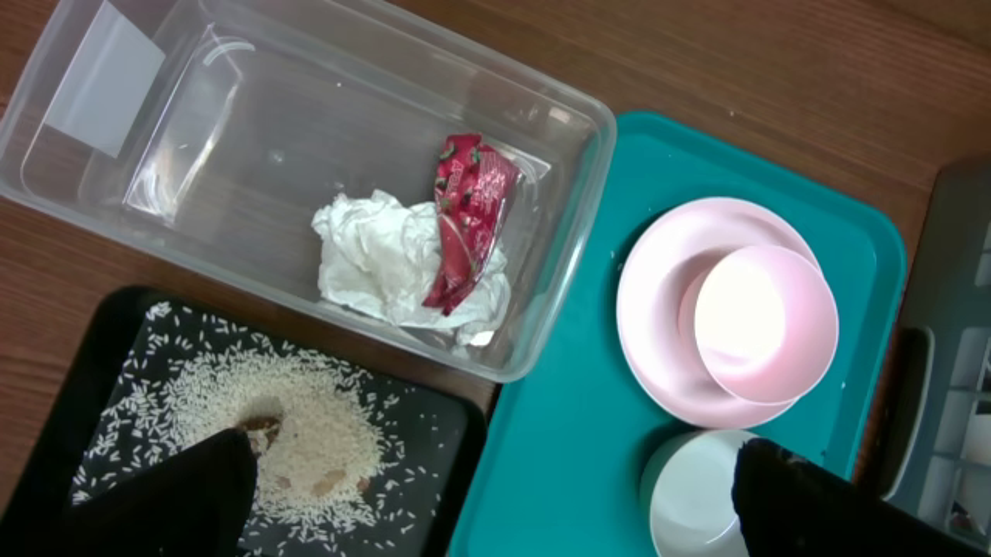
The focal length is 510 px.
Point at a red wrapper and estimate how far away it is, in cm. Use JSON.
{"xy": [476, 172], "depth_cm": 35.9}
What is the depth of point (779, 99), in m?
0.448
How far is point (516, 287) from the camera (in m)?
0.391
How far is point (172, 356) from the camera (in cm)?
35.9
